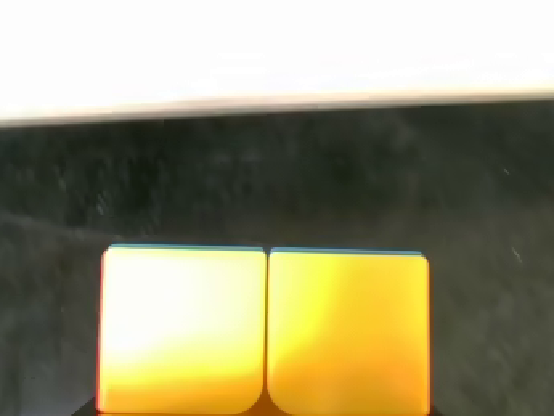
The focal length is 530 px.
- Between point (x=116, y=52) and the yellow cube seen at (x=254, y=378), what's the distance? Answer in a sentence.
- A string stretched from point (x=116, y=52) to the yellow cube seen at (x=254, y=378) would measure 5.2 inches.
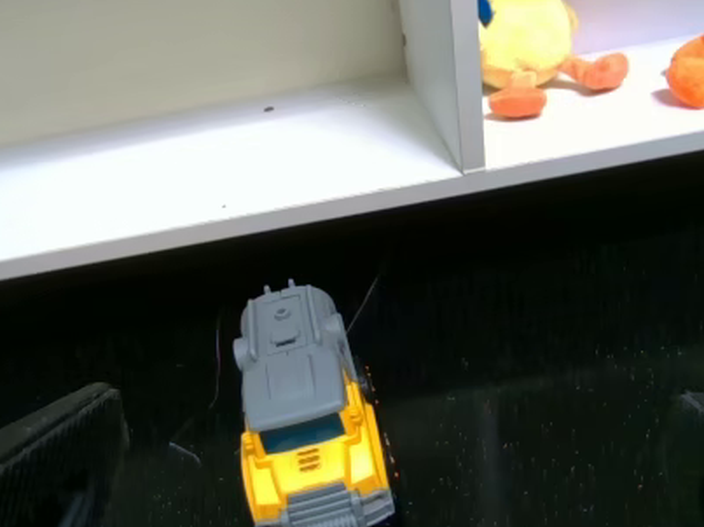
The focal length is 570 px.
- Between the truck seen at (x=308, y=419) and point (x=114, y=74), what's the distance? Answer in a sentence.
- A string stretched from the truck seen at (x=308, y=419) to point (x=114, y=74) would measure 13.8 inches.
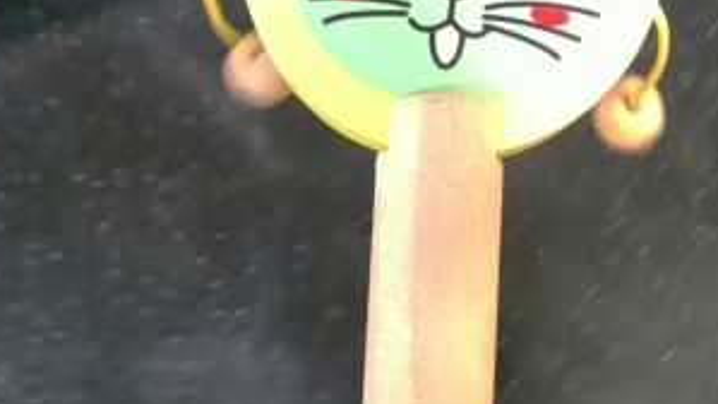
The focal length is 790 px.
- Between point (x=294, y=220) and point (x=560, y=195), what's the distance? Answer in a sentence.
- A string stretched from point (x=294, y=220) to point (x=560, y=195) would measure 2.9 inches.
